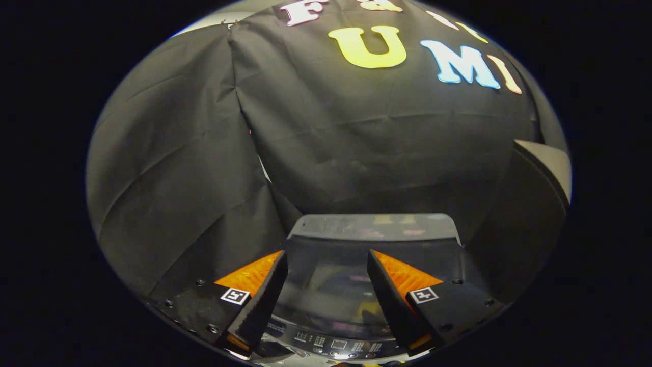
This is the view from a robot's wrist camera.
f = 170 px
camera depth of the spot at [417, 131] (cm): 62
the spot at [332, 198] distance from viewpoint (cm): 86
est. distance the spot at [417, 131] to the spot at [241, 79] (cm): 85
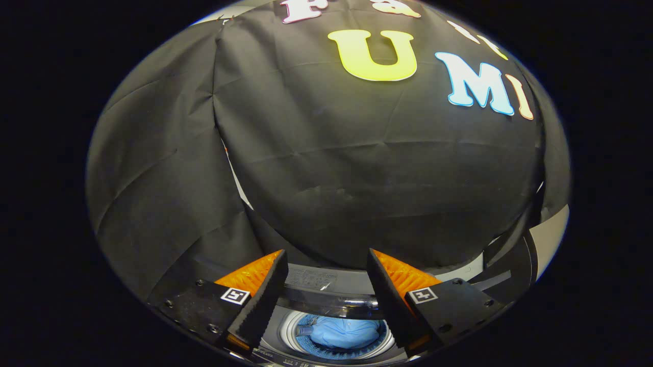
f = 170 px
camera depth of the creased black cloth wall at pixel [357, 168] (cm): 65
the spot at [437, 263] distance from viewpoint (cm): 86
est. distance the spot at [300, 157] to the creased black cloth wall at pixel [357, 168] (cm): 23
